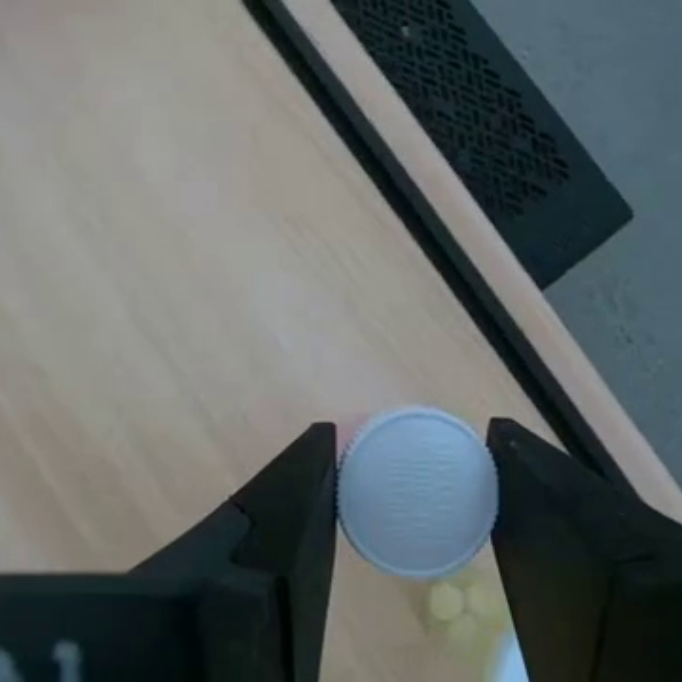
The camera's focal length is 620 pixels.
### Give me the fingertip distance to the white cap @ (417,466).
It's 1.6 centimetres.

